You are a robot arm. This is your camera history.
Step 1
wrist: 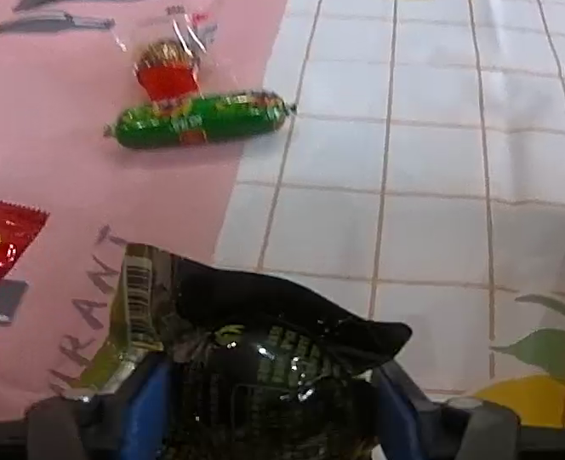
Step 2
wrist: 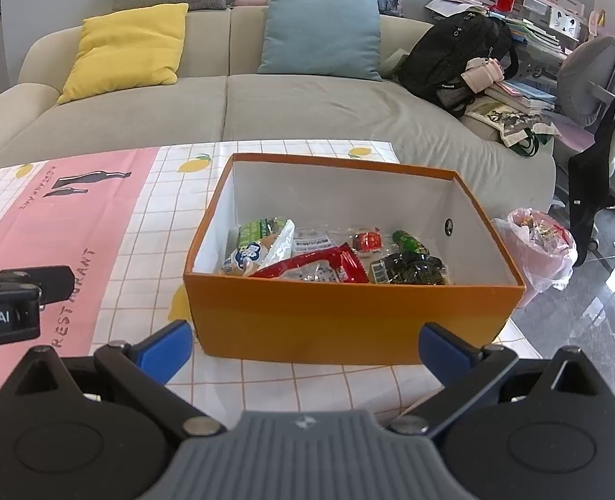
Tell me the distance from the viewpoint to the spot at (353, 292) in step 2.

~262 mm

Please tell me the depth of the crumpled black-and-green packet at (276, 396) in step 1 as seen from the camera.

~123 mm

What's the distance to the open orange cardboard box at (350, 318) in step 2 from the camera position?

~283 mm

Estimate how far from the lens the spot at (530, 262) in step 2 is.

~791 mm

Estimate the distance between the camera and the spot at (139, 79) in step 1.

~327 mm

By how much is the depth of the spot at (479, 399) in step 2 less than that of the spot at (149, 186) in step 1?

241 mm

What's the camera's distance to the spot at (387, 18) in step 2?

~1216 mm

